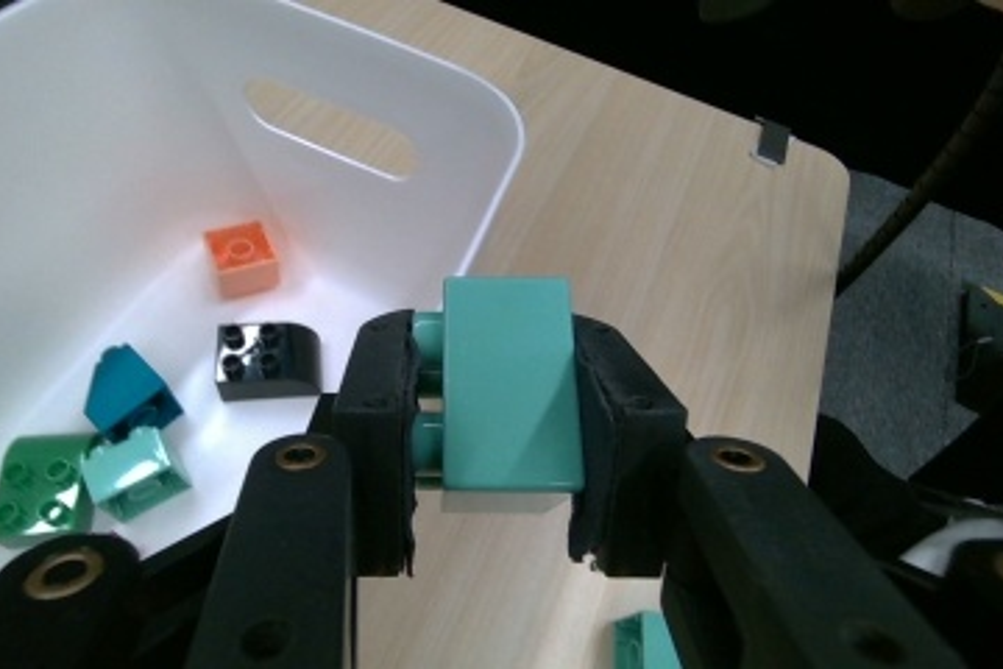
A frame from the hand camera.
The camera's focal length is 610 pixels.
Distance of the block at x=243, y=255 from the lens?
about 12.2 inches
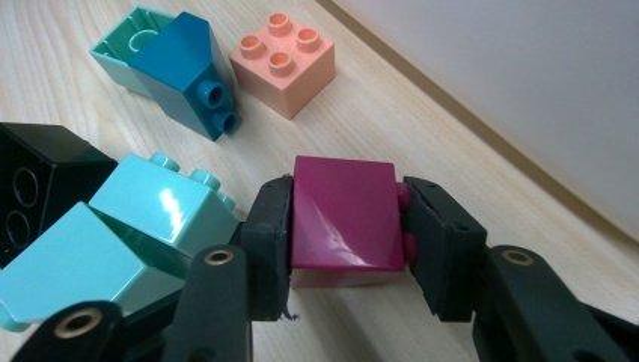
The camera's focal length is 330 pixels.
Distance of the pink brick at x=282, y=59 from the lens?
about 5.0 inches
